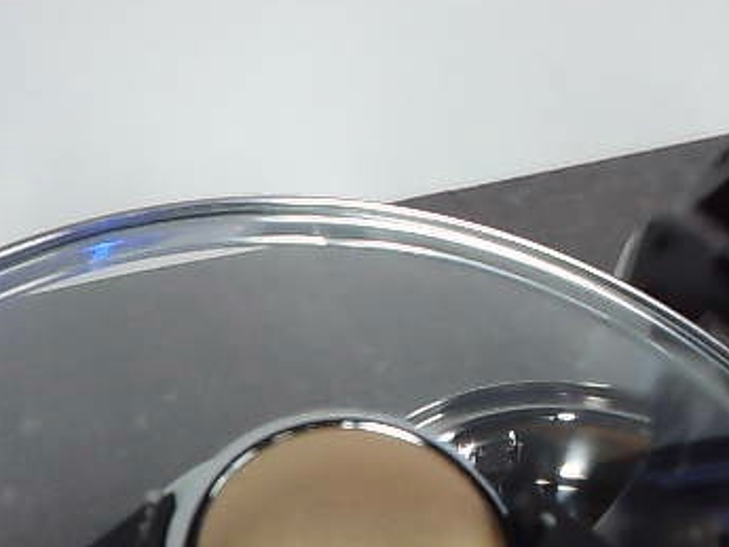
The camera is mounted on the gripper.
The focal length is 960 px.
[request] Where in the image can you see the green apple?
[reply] I can't tell, because I don't see any green apple.
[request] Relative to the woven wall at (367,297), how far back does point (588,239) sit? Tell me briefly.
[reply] No woven wall in view, so I can't say.
